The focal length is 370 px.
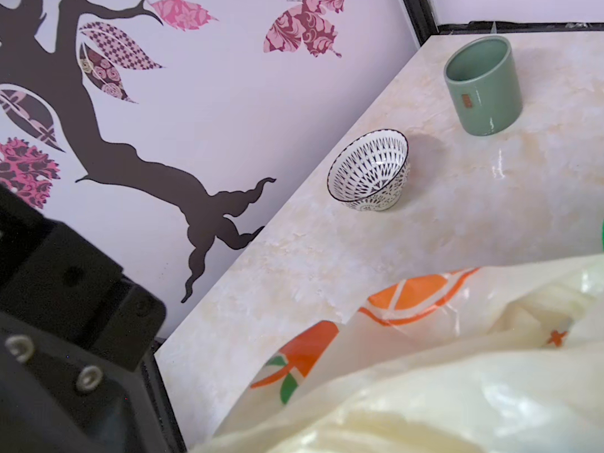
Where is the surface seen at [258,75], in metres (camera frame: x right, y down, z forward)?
(-0.061, -0.219, 0.618)

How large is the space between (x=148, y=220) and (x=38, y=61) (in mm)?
218

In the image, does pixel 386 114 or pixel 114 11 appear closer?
pixel 114 11

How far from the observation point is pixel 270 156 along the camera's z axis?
669mm

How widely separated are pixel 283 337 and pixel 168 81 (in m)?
0.37

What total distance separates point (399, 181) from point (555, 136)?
18.3cm

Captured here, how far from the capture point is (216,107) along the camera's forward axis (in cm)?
60.7

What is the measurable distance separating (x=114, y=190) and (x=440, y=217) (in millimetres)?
455

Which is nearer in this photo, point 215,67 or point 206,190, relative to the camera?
point 215,67

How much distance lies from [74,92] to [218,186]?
0.693ft

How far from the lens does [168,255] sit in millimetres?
648

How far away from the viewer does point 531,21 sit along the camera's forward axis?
0.55 m

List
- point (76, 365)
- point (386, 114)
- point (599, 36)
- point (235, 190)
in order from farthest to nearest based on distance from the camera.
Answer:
point (235, 190) → point (386, 114) → point (599, 36) → point (76, 365)

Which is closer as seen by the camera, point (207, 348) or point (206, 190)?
point (207, 348)

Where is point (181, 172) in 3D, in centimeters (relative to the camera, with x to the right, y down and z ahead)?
(-17.7, -7.5, 61.5)

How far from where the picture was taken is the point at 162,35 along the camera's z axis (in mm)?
549

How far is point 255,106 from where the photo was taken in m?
0.63

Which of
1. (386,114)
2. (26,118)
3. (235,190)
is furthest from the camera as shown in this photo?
(235,190)

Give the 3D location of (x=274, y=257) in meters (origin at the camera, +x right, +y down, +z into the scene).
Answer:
(-0.037, 0.045, 0.575)

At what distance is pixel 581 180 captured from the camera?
0.34 meters

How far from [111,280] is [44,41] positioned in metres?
0.48

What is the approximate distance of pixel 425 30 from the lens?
69.8 centimetres

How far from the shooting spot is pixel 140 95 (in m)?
0.56
